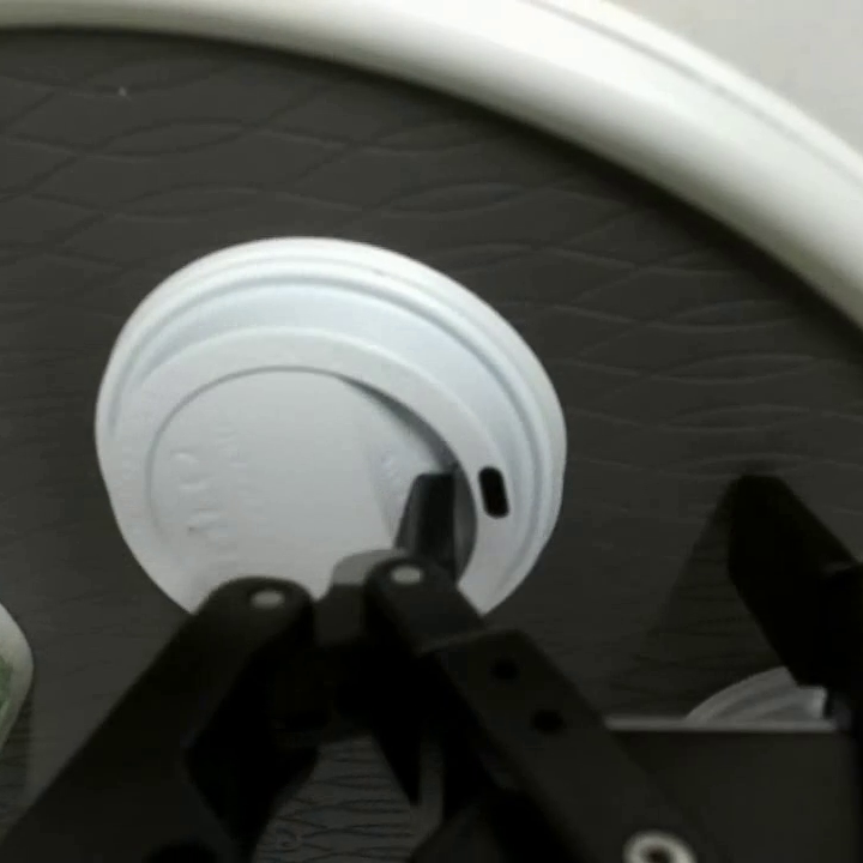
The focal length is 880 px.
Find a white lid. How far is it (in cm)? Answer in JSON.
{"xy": [319, 375], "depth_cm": 14.6}
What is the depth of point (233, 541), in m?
0.17
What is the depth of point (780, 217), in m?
0.14
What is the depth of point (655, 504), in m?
0.17
